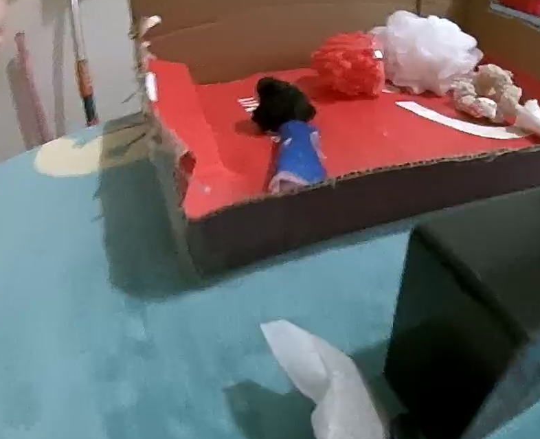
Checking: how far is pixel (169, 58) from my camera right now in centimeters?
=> 35.3
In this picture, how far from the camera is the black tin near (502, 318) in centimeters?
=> 7.2
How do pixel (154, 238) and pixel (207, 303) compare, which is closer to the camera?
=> pixel (207, 303)
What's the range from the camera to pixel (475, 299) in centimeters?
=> 7.9
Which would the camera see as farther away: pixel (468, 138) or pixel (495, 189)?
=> pixel (468, 138)
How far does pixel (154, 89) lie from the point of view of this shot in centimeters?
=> 28.3
